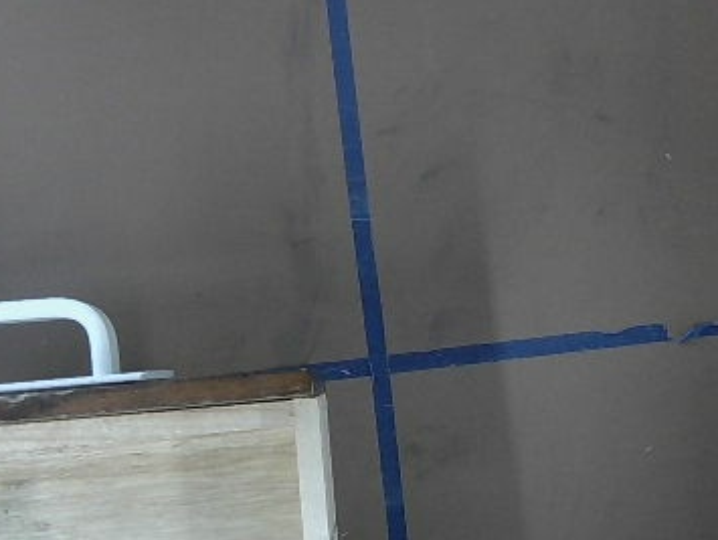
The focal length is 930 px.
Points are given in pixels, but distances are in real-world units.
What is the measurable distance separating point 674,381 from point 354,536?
19.2cm

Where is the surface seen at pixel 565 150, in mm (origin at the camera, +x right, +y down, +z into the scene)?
(108, -62, 492)

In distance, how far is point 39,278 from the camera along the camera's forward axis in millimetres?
498

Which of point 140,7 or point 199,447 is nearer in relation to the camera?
point 199,447

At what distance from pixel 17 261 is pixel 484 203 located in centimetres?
24.5

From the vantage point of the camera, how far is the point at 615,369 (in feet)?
1.617

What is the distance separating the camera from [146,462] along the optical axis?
1.219 ft

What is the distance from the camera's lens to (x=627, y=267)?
1.614ft

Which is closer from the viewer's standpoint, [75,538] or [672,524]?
[75,538]

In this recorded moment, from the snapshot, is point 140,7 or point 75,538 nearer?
point 75,538

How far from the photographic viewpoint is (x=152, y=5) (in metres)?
0.493

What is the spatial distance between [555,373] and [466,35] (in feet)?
0.600

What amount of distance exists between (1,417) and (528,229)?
28.3 centimetres

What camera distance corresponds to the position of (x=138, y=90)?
49.4 cm

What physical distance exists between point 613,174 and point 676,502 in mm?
181

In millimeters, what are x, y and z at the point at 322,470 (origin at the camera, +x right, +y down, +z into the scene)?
(-13, 74, 341)

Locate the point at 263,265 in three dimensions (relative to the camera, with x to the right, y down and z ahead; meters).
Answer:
(-0.050, -0.002, 0.495)

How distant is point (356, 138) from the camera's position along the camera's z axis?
493 mm

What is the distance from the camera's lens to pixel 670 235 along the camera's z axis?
1.612 feet

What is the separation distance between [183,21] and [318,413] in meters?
0.247

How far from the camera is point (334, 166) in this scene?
49.4cm
